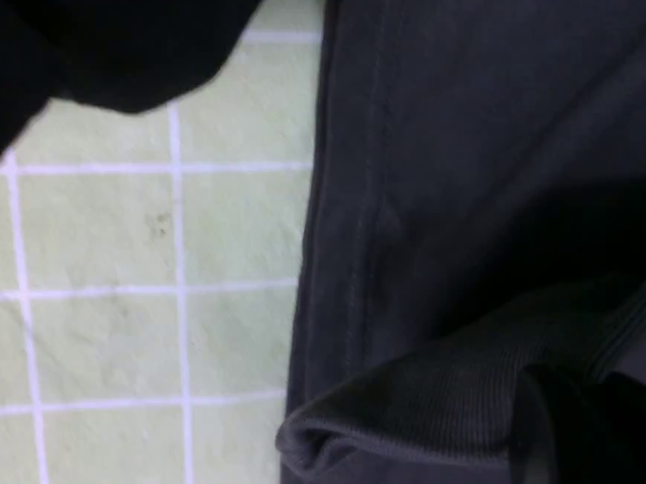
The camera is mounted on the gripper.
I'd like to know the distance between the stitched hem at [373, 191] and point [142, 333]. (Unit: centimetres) 8.8 centimetres
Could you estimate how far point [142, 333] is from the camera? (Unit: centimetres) 21.7 centimetres
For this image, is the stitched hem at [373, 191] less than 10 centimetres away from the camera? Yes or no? No
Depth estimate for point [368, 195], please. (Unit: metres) 0.213 metres
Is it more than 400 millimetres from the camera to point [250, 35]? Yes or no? No
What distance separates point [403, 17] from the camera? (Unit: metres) 0.200 metres
